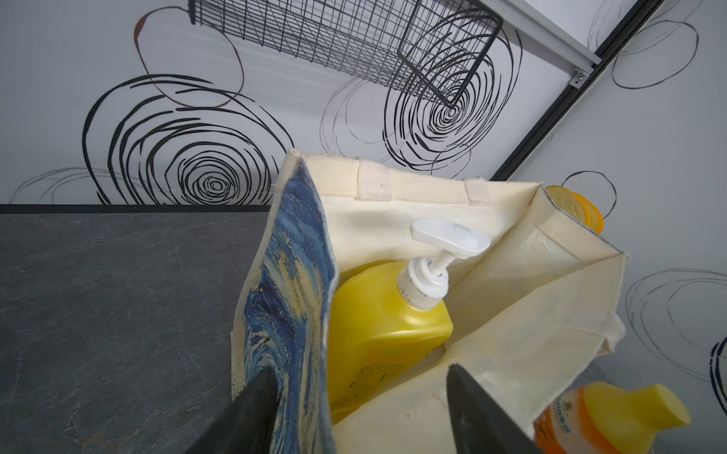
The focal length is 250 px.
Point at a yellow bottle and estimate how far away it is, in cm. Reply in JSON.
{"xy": [390, 317], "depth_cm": 19.5}
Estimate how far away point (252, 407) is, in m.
0.073
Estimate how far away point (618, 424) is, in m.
0.224
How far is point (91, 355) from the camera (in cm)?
27.7
